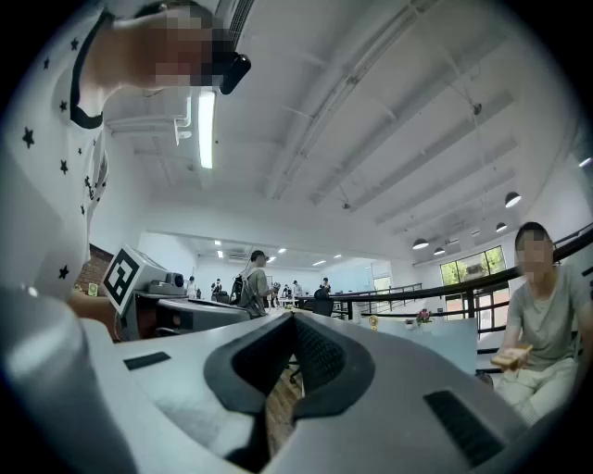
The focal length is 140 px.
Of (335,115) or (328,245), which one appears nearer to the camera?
(335,115)

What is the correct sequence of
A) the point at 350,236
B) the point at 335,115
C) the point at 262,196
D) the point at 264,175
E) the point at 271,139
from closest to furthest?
the point at 335,115
the point at 271,139
the point at 264,175
the point at 262,196
the point at 350,236

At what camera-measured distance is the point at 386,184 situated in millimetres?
3013

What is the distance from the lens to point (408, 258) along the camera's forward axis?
5.147 m

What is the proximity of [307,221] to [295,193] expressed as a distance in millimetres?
780

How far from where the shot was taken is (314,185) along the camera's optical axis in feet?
10.420

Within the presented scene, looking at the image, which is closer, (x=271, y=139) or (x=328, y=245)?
(x=271, y=139)

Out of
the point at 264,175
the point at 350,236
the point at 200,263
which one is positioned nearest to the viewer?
the point at 264,175

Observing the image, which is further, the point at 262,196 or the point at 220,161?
the point at 262,196

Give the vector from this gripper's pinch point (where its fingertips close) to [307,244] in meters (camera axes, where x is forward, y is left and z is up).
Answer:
(3.172, -0.259, -0.004)

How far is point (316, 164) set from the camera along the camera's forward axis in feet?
8.476

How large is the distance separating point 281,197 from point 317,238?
1339mm

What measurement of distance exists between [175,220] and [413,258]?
826.6 centimetres

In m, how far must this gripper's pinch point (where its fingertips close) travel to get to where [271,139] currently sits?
2.593

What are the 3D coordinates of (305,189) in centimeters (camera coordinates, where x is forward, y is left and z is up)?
(326.1, -21.5, 129.2)

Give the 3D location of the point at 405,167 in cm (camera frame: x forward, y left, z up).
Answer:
(251.0, -250.5, 174.0)

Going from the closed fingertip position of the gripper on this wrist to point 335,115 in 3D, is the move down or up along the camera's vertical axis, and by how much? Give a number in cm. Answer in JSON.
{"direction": "up", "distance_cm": 199.5}

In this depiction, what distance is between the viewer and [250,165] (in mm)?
2449

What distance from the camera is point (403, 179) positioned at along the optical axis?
2.634 meters

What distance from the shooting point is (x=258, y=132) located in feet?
6.057

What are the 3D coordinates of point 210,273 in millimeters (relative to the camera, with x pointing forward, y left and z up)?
(5038, 3429, -1245)

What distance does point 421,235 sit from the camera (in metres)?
4.701

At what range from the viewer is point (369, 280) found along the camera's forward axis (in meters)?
4.844

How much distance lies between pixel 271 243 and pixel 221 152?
6.596ft

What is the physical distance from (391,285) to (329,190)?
4.016 m

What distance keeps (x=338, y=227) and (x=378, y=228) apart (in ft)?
6.568

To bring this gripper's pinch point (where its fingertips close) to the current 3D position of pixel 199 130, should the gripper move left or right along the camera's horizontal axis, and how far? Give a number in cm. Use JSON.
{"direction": "left", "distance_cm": 108.8}
